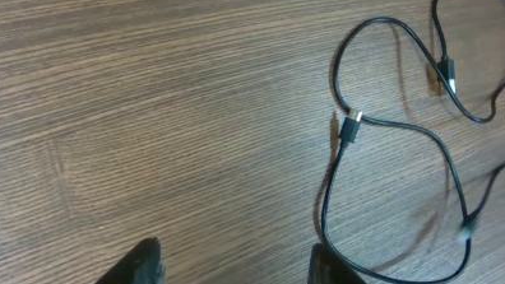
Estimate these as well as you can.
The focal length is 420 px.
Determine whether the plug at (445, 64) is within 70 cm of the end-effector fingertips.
Yes.

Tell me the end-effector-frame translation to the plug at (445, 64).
Right: 16.7 cm, then down: 3.8 cm, then forward: 24.9 cm.

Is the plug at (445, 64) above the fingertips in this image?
Yes.

